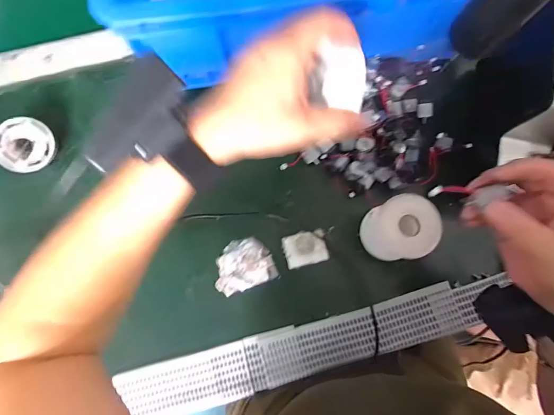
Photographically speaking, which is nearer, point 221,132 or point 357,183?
point 221,132

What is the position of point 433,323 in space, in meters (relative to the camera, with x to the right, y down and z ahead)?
(0.173, 0.128, 0.383)

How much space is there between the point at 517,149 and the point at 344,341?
261 millimetres

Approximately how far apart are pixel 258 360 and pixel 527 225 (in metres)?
0.280

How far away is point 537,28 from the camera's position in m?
0.309

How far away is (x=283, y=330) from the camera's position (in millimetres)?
383

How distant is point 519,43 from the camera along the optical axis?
0.333 meters

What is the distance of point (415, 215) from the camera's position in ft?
1.138

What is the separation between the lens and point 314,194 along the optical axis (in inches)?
16.21

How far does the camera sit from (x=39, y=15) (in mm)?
652

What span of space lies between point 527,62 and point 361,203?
0.204 meters

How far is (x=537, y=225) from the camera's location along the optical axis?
0.237m

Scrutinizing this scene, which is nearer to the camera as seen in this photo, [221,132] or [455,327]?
[221,132]

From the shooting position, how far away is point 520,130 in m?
0.329

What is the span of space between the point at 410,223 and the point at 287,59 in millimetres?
212

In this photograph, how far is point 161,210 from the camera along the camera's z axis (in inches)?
8.98

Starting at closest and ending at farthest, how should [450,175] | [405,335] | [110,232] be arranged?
[110,232], [405,335], [450,175]

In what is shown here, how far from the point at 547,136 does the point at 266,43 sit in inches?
11.79

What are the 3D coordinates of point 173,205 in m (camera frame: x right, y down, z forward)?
(-0.068, -0.001, 0.230)

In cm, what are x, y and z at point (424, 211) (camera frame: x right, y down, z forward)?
(14.7, 0.4, 34.6)

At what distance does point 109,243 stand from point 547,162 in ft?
0.974

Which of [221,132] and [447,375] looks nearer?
[221,132]

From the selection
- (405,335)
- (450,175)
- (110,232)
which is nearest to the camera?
(110,232)
